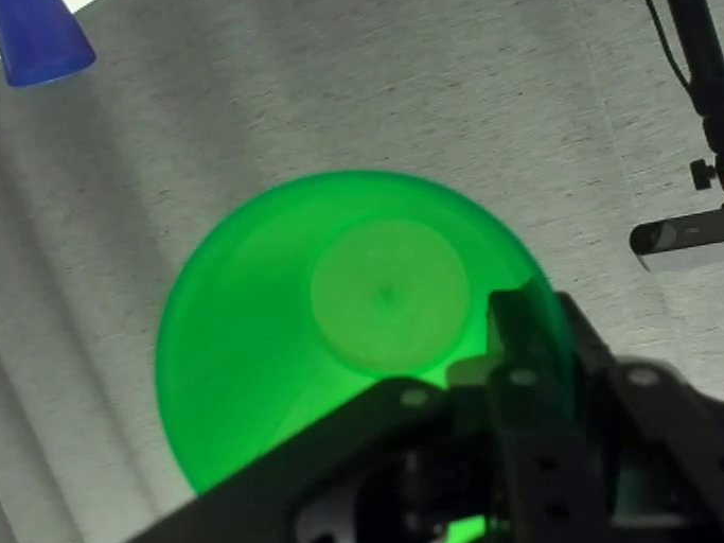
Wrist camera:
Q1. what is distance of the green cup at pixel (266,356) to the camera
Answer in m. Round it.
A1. It's about 0.19 meters away.

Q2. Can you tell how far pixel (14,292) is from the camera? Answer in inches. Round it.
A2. Somewhere near 58 inches.

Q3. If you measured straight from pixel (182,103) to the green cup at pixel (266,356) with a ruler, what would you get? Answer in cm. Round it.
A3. The distance is about 105 centimeters.

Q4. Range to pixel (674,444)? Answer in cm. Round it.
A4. Maybe 10 centimeters.

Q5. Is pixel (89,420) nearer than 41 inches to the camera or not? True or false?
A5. false

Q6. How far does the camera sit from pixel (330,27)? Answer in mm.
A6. It's about 1039 millimeters away.

